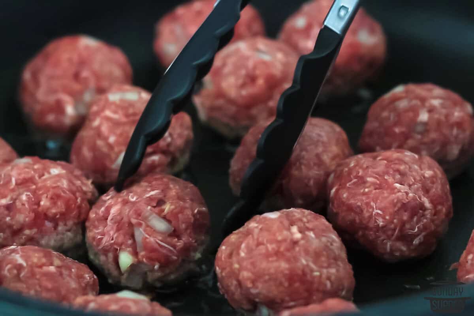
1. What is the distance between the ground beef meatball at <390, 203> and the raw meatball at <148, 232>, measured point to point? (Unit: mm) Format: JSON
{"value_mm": 77}
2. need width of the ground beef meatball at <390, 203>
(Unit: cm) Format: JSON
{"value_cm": 4.1}
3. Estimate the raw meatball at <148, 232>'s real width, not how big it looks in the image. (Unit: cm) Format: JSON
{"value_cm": 4.1}
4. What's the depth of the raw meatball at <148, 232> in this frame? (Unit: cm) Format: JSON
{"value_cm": 27.7}
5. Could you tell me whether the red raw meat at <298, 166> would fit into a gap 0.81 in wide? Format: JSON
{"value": false}
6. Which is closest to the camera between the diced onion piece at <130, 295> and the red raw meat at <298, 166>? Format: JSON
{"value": "diced onion piece"}
